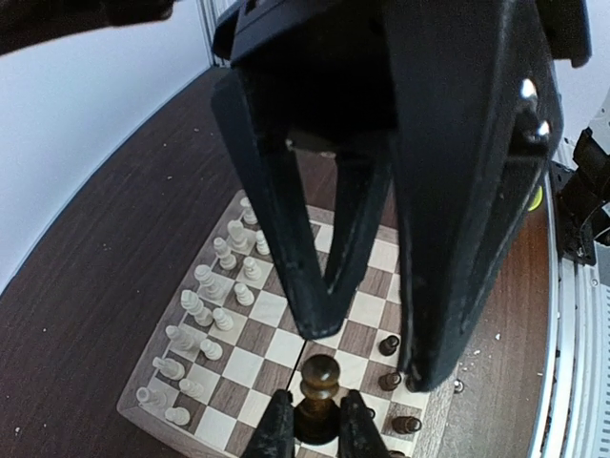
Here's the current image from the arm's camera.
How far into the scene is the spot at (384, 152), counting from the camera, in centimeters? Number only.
10.6
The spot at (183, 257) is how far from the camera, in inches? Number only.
14.2
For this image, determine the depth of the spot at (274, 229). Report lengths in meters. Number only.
0.080
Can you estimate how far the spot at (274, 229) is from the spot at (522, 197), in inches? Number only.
2.5
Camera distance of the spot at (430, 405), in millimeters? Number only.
242
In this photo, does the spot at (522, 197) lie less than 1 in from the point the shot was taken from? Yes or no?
No.
